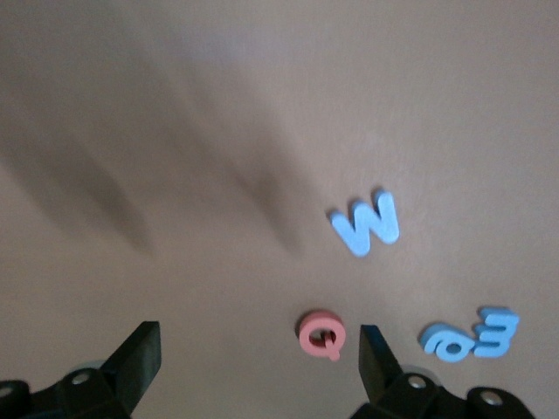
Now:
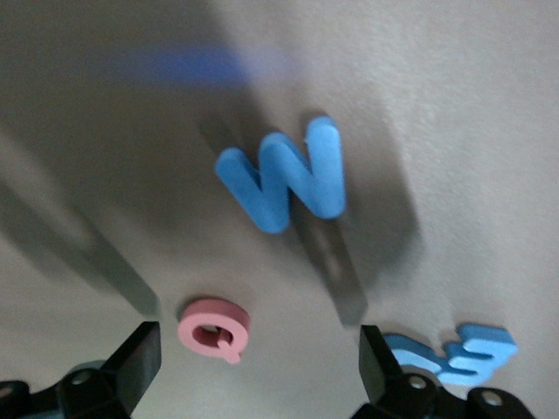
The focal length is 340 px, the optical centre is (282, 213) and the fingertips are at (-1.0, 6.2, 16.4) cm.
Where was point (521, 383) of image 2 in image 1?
[530, 345]
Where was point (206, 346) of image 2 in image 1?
[317, 347]
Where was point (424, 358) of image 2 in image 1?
[461, 337]
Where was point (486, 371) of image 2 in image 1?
[505, 341]
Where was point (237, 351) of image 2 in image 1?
[337, 349]
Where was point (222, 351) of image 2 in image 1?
[328, 350]
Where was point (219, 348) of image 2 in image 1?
[326, 348]
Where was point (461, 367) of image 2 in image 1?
[488, 340]
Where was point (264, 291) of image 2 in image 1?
[353, 298]
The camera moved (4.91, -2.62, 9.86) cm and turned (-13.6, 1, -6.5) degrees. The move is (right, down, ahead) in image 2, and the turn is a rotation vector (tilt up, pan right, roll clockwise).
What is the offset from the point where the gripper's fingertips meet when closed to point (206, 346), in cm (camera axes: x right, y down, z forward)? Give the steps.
In image 1: (317, 347)
Lens distortion: small
With the camera's turn undone = (317, 347) rotated by (13.6, -1, 6.5) degrees = (299, 263)
Shift in x = 299 - 206 = 93 px
Pixels from centre = 299 - 282 = 17 px
Depth = (focal length * move right - pixels from centre * move ahead) / shift = (340 * 4.91 - 17 * 9.86) / 93 = (1669.4 - 167.62) / 93 = 1501.78 / 93 = 16.1 cm
Right of the camera = (x - centre x) * depth / focal length = (206 - 282) * 16.1 / 340 = -3.6 cm
Down from the camera = (y - centre y) * depth / focal length = (346 - 213) * 16.1 / 340 = 6.3 cm
From the fingertips = (right, down, depth) - fingertips = (-3.6, 6.3, 16.1) - (-1.0, 6.2, 16.4) = (-2.6, 0.1, -0.3) cm
If I closed now, would that point be between the fingertips? maybe
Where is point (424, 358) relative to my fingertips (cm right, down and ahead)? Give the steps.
In image 1: (461, 337)
Lens distortion: small
With the camera's turn undone = (461, 337) rotated by (13.6, -1, 6.5) degrees = (433, 268)
Shift in y = 268 - 358 = -90 px
Pixels from centre = 268 - 213 = 55 px
Depth = (focal length * move down - pixels from centre * move ahead) / shift = (340 * (-2.62) - 55 * 9.86) / (-90) = (-890.8 - 542.3) / (-90) = -1433.1 / (-90) = 15.9 cm
Right of the camera = (x - centre x) * depth / focal length = (424 - 282) * 15.9 / 340 = 6.6 cm
Down from the camera = (y - centre y) * depth / focal length = (358 - 213) * 15.9 / 340 = 6.8 cm
From the fingertips = (right, down, depth) - fingertips = (6.6, 6.8, 15.9) - (-1.0, 6.2, 16.4) = (7.6, 0.6, -0.5) cm
If I closed now, would that point be between the fingertips? no
